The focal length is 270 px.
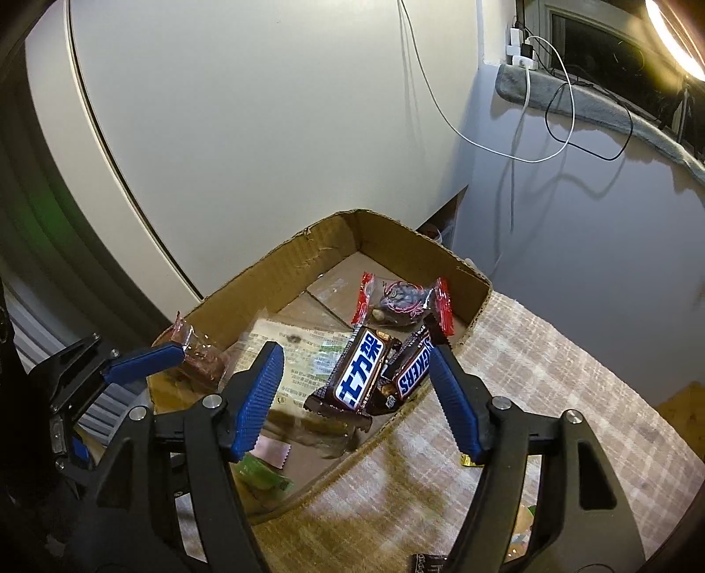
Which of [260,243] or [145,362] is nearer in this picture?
[145,362]

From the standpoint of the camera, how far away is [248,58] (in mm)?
160

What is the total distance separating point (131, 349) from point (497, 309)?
512 mm

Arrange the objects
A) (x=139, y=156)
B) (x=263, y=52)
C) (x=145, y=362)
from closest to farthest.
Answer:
(x=145, y=362) → (x=139, y=156) → (x=263, y=52)

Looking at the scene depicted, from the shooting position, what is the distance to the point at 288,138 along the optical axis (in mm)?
238

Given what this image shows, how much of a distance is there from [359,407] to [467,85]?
56.5 centimetres

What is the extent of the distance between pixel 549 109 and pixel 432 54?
0.262 meters

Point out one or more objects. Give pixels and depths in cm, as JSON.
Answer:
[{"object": "red-ended dark sweet", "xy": [403, 300], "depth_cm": 22.5}, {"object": "shallow cardboard box", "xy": [282, 273], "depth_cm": 25.7}]

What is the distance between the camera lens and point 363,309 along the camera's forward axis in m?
0.238

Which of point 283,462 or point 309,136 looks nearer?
point 283,462

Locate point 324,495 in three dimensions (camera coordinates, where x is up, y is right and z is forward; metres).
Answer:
(-0.163, -0.022, 0.154)

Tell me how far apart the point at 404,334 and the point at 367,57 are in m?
0.307

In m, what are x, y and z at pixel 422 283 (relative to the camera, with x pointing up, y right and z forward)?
(-0.006, 0.067, 0.259)

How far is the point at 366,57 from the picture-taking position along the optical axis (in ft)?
0.782

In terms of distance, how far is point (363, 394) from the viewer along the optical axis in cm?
15.2

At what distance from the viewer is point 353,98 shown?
263 millimetres

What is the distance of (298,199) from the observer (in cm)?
29.0

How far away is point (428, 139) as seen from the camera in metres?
0.407
